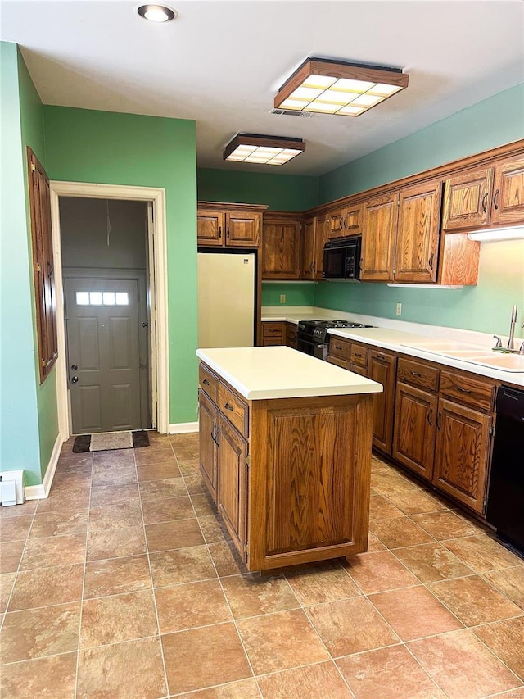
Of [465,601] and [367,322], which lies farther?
[367,322]

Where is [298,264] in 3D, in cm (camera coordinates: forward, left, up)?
(588, -44, 104)

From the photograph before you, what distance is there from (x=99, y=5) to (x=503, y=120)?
8.48ft

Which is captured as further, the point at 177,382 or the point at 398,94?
the point at 177,382

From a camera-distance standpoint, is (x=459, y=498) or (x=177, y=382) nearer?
(x=459, y=498)

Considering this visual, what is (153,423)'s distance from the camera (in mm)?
4633

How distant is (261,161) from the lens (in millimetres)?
4988

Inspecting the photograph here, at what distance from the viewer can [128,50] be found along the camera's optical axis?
2748 mm

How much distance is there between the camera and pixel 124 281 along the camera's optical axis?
5.48 meters

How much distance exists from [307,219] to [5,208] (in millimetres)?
3636

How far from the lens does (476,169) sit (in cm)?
304

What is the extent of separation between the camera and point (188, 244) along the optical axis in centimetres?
413

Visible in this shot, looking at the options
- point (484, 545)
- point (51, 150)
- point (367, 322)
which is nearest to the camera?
point (484, 545)

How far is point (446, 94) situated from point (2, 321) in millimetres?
3263

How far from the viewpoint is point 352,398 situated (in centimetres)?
217

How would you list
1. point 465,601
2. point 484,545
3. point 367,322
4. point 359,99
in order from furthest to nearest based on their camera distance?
point 367,322 → point 359,99 → point 484,545 → point 465,601

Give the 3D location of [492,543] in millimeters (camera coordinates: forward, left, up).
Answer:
(2580, -1235, -1039)

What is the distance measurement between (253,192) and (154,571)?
4719mm

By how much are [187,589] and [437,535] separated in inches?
55.0

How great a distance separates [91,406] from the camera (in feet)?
18.3

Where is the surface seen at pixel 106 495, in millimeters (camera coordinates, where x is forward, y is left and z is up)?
(3088, 995, -934)

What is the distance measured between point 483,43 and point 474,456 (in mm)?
2255

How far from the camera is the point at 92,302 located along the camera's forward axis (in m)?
5.41
